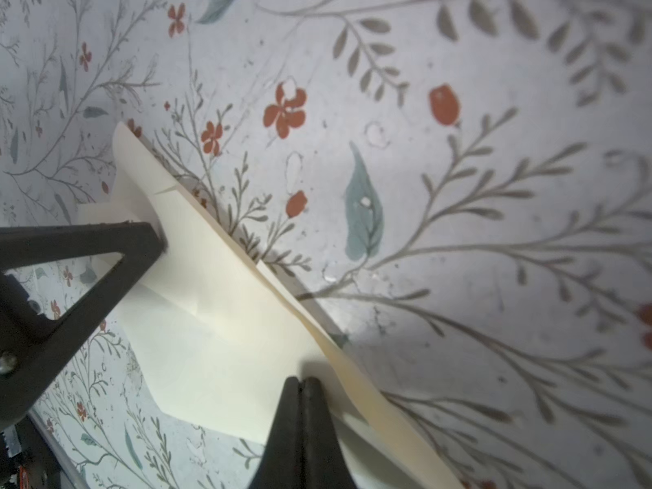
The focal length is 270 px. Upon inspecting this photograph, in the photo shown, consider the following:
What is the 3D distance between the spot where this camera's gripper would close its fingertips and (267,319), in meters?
0.03

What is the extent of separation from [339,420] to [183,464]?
4.51 inches

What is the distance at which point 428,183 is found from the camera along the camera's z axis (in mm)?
73

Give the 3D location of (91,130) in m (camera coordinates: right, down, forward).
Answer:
(-0.138, -0.063, 0.148)

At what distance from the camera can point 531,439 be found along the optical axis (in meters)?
0.07

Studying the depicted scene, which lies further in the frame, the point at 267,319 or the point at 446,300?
the point at 267,319

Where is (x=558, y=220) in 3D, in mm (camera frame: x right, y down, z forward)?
(50, -5, 63)

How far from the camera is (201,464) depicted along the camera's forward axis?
13.7 centimetres

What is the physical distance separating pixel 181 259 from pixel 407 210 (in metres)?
0.10

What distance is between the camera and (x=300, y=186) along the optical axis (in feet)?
0.30

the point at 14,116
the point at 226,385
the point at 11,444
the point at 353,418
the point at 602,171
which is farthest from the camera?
the point at 11,444

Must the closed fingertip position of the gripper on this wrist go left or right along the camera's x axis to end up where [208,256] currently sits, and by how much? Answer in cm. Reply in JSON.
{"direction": "left", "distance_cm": 4.1}

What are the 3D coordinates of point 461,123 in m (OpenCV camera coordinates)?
(0.032, -0.028, 0.068)

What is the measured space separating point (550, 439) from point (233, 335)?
0.10 metres

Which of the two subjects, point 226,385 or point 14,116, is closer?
point 226,385

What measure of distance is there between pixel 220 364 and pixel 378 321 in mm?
76

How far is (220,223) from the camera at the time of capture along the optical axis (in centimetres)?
10.9

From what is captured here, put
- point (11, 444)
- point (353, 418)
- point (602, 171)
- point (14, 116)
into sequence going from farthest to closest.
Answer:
1. point (11, 444)
2. point (14, 116)
3. point (353, 418)
4. point (602, 171)

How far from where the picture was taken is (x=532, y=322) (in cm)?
6.8

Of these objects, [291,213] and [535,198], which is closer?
[535,198]

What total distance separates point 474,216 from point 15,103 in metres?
0.33

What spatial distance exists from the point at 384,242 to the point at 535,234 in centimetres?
3.4

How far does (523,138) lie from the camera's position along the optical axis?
0.209 feet

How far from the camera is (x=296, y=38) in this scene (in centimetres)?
8.4

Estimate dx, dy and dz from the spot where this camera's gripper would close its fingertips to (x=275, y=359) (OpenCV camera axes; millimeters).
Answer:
(-11, -8, 7)

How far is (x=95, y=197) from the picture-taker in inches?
6.12

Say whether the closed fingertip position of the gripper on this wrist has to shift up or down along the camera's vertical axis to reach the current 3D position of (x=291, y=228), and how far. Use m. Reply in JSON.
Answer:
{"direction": "up", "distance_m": 0.054}
